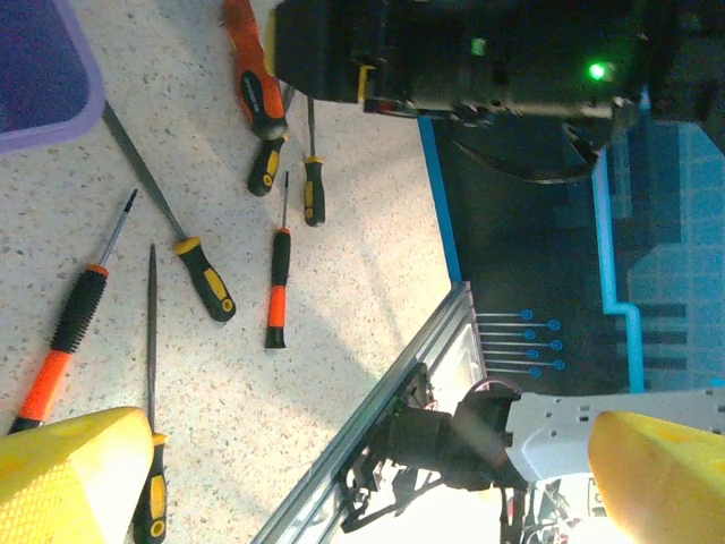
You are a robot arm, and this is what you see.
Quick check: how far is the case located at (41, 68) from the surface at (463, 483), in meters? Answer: approximately 0.427 meters
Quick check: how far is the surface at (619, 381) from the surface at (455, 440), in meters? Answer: approximately 0.402 meters
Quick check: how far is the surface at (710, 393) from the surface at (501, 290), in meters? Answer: approximately 0.390 meters
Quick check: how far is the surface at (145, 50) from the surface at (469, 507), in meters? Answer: approximately 0.734 meters
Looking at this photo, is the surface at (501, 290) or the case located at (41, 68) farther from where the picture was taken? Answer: the surface at (501, 290)
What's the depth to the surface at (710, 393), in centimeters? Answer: approximately 32.3 centimeters
